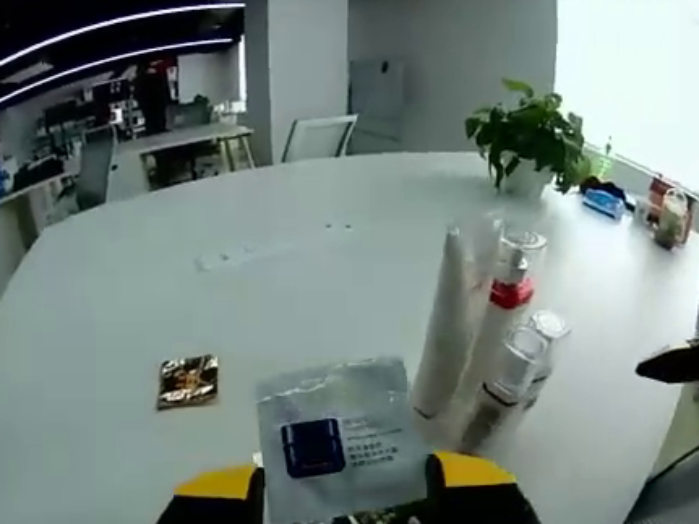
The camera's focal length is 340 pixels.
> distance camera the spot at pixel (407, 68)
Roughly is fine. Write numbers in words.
one hundred fourteen inches
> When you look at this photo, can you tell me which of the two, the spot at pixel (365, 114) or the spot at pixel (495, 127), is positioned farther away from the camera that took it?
the spot at pixel (365, 114)
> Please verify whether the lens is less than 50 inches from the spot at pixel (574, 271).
yes
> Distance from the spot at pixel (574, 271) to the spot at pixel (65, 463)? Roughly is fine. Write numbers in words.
thirty inches
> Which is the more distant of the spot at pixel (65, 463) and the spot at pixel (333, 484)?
the spot at pixel (65, 463)
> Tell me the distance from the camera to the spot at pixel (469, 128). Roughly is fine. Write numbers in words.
thirty-six inches
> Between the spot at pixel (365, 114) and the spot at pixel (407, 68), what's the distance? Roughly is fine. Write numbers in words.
thirty inches
